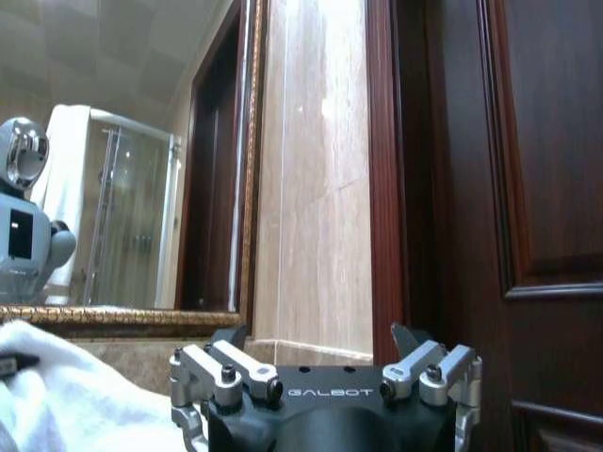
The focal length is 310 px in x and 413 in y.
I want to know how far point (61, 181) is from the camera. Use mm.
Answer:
1864 mm
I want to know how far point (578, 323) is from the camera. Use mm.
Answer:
421 mm
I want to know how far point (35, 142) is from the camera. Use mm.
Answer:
1124 mm
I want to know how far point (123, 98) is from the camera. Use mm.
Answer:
2336 mm
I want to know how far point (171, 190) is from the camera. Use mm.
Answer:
2063 mm
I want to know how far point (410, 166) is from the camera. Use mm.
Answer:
596 mm
